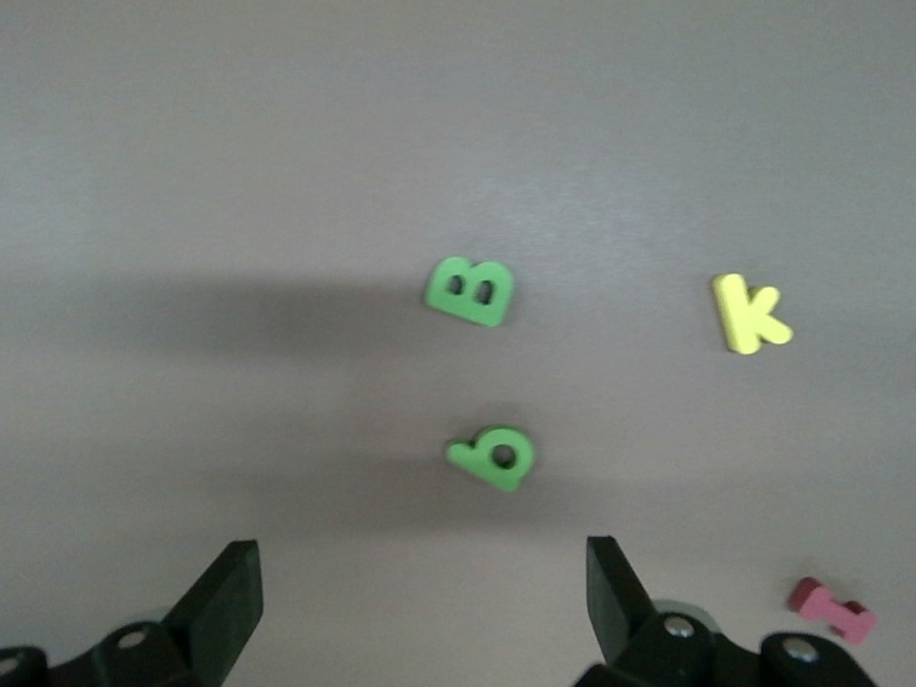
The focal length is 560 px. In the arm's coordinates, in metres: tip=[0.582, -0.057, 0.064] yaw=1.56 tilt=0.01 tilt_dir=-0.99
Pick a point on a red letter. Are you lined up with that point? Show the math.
Red letter: at (832, 611)
Going straight down, the gripper lands at: (434, 467)
Offset right in the image ≈ 0.170 m
Offset up in the image ≈ -0.065 m
Image right, in the arm's axes = (cos(yaw), sin(yaw)) = (cos(1.56), sin(1.56)) = (0.011, 1.000)
Image up, in the arm's axes = (-sin(yaw), cos(yaw)) = (-1.000, 0.011)
Move = offset right · image right + offset up · image up = 0.170 · (0.011, 1.000) + (-0.065) · (-1.000, 0.011) = (0.067, 0.169) m
Target = tip + move = (0.582, -0.057) + (0.067, 0.169) = (0.649, 0.112) m
Distance to move = √(0.067² + 0.169²) = 0.182 m
Lined up (within 0.02 m)? 0.182 ≥ 0.02, so no
